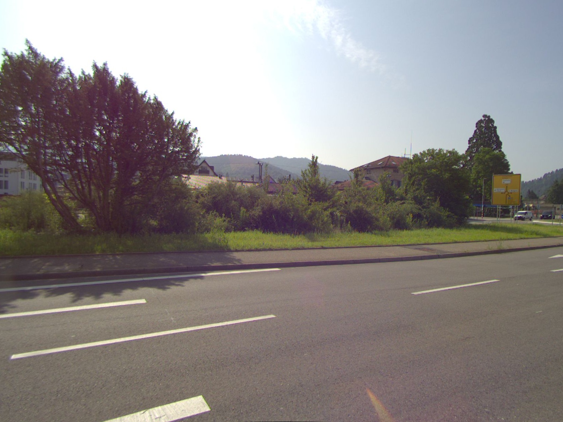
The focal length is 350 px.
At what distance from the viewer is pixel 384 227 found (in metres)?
20.9

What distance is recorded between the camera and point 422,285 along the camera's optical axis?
7.15 m

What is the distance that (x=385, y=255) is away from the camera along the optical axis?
1131 centimetres

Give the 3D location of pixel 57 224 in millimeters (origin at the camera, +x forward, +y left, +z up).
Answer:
(13287, 8489, -508)

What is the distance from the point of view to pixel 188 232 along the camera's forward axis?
40.5 feet

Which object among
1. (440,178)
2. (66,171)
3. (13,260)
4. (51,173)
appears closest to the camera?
(13,260)

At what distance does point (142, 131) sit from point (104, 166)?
2.10m

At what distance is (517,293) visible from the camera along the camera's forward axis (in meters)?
6.56

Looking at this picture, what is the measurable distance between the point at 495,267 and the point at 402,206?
12778 mm

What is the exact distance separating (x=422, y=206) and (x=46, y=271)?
2386cm

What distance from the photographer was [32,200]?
13.4 m

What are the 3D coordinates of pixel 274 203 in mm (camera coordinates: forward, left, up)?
(15789, 299, 309)

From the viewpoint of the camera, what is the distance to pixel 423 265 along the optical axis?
32.3 feet

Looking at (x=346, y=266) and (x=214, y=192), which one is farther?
(x=214, y=192)

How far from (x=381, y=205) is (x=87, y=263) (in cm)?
1857

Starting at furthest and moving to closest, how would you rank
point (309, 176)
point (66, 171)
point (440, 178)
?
1. point (440, 178)
2. point (309, 176)
3. point (66, 171)

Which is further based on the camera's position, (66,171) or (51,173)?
(51,173)

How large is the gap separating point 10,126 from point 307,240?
10.2 meters

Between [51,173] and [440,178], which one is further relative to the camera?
[440,178]

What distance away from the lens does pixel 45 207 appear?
1356 cm

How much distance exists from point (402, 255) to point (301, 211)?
18.5 feet

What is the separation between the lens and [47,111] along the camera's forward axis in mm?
11010

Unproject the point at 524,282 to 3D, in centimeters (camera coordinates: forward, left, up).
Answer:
(761, -542, -153)
